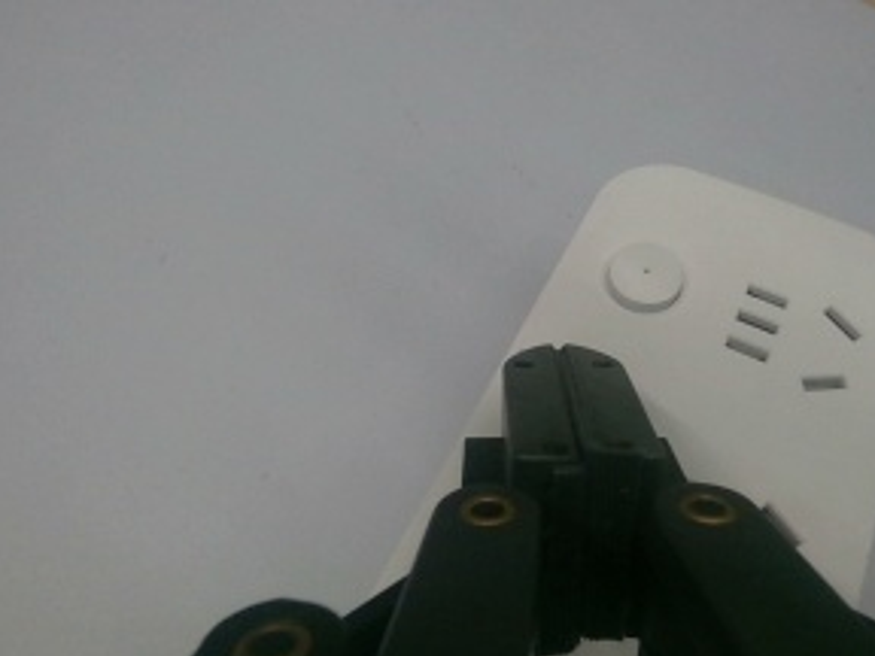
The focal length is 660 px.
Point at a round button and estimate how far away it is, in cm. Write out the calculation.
Location: (648, 274)
Edge pixels: (609, 277), (682, 277)
Span in pixels = 682 - 609 = 73 px
Physical span ≈ 1.4 cm
Depth = focal length * physical span / span in pixels = 660 * 1.4 / 73 = 12.7 cm
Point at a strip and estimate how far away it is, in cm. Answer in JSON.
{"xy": [758, 411], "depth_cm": 11.4}
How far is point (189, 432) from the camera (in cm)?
14.7
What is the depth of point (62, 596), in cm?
13.1
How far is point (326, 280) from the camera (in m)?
0.165
